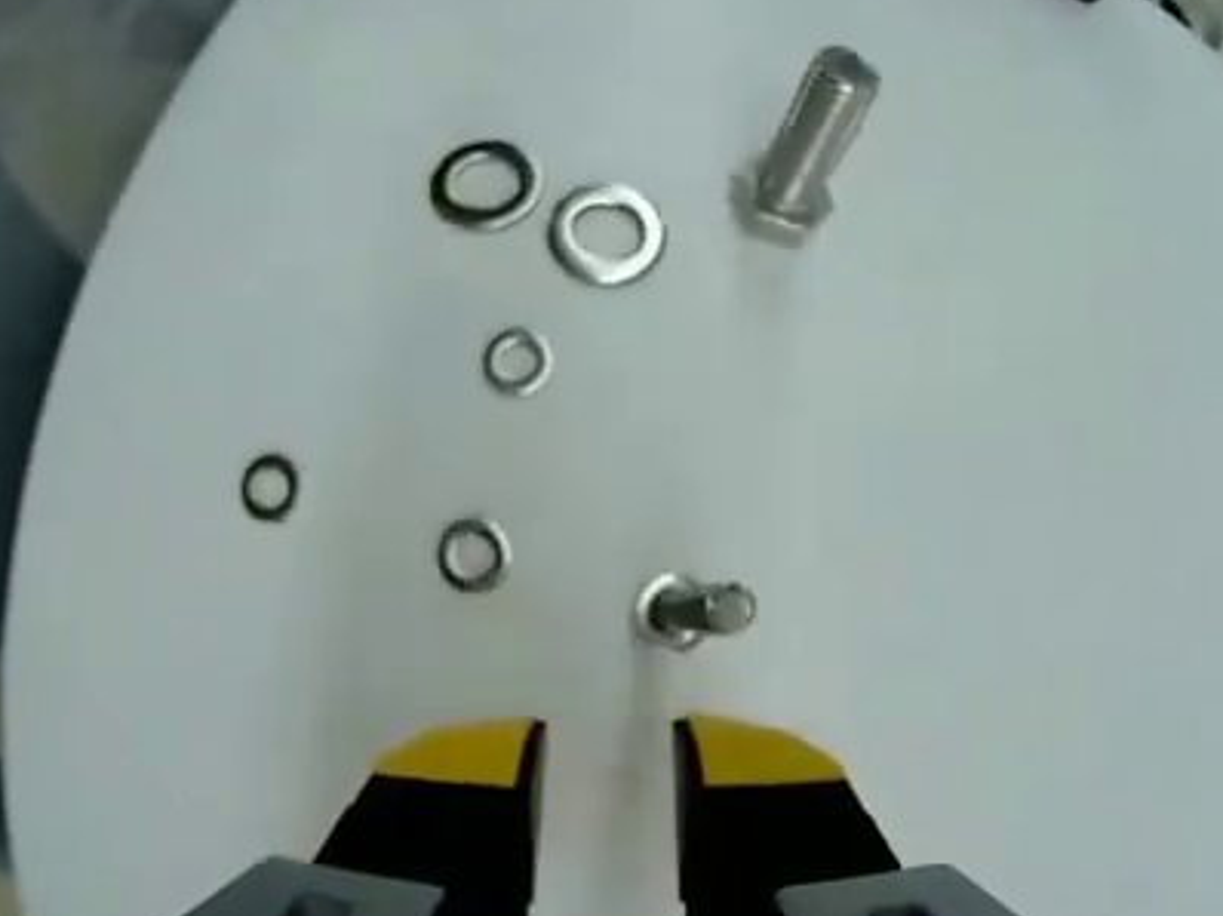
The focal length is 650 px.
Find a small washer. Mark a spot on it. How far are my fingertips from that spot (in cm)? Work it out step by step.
Where the fingertips would meet: pixel (602, 733), depth ≈ 12.5 cm
Small washer: pixel (585, 265), depth ≈ 18.6 cm
Forward = object depth − fingertip depth = 18.6 − 12.5 = 6.1 cm
Right of the fingertips ≈ -0.3 cm
Down from the fingertips ≈ -11.1 cm
Distance = √(forward² + right² + down²) = √(6.1² + (-0.3)² + (-11.1)²) = 12.7 cm
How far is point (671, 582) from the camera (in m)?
0.163
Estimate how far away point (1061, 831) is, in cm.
14.5
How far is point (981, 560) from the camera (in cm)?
16.9
